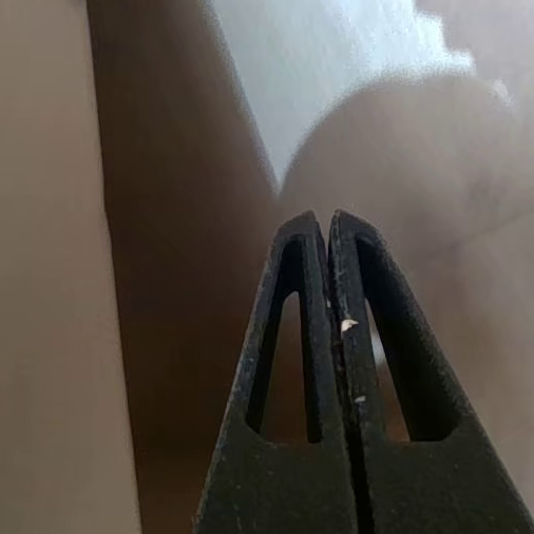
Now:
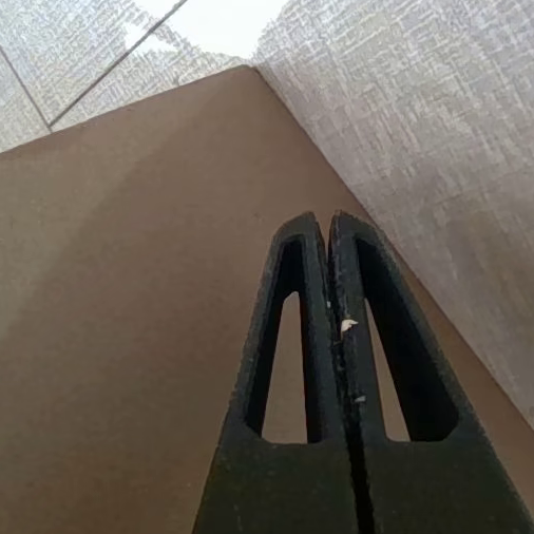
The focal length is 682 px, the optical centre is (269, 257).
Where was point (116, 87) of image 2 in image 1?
hidden
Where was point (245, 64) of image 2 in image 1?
hidden
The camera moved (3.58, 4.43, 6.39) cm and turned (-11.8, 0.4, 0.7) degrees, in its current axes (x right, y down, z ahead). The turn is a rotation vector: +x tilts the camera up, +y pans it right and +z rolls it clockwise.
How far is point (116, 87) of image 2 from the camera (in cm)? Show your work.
Match in image 1: hidden, so can't triangulate
Estimated depth: about 20.4 cm
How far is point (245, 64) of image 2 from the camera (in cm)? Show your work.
Match in image 1: hidden, so can't triangulate
Estimated depth: about 17.3 cm
